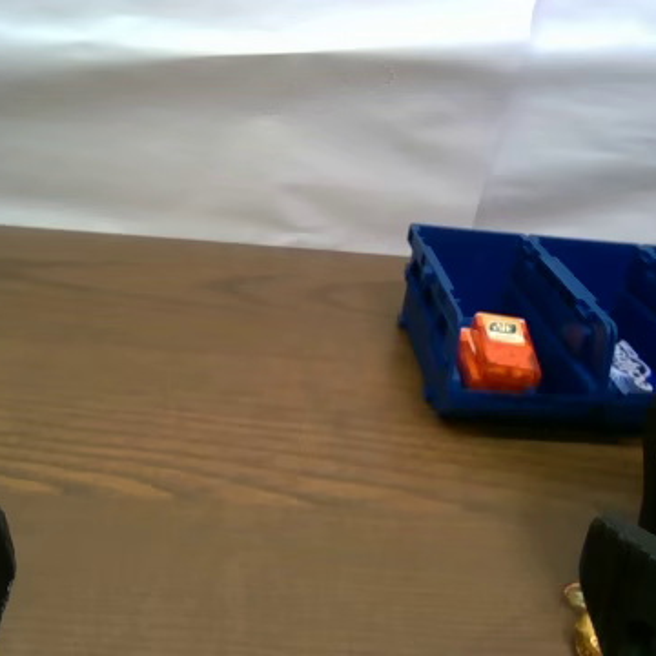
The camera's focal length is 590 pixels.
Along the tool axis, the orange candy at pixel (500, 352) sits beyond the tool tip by 28.2 cm.
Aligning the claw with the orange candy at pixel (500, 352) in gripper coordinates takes 12.5 cm right and 11.5 cm down.
